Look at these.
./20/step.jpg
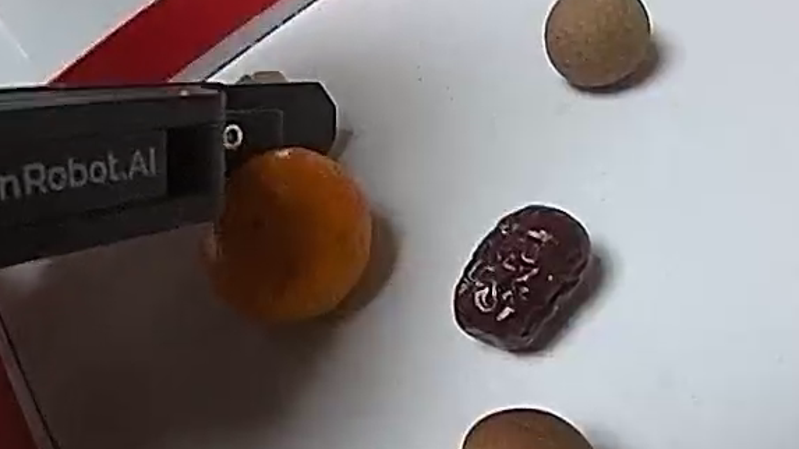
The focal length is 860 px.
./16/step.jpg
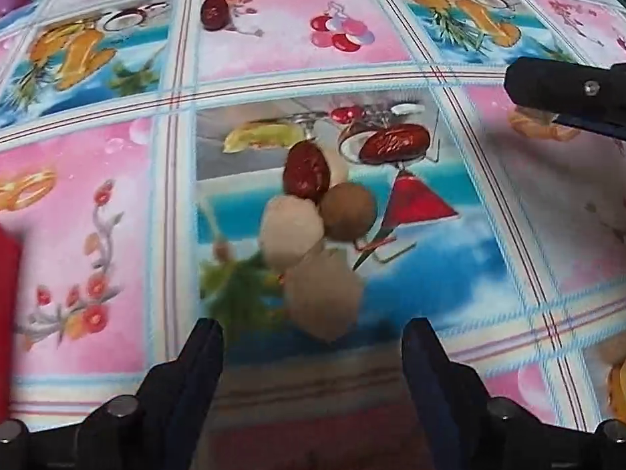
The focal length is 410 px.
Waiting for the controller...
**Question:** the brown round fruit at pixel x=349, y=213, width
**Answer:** 21 mm.

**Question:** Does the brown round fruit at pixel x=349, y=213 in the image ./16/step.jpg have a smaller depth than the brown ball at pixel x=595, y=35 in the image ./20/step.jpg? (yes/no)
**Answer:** Yes.

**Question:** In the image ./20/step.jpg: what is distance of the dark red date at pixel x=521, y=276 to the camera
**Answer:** 141 mm.

